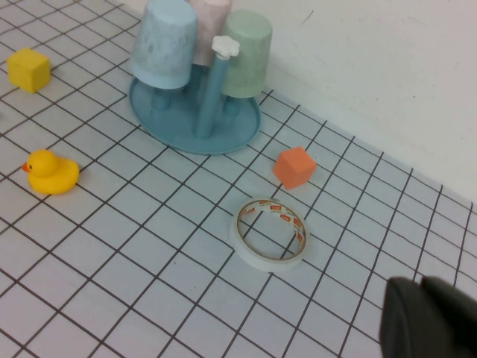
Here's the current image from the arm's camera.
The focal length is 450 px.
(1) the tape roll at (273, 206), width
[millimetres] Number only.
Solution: 89
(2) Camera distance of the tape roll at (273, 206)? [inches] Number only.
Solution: 21.6
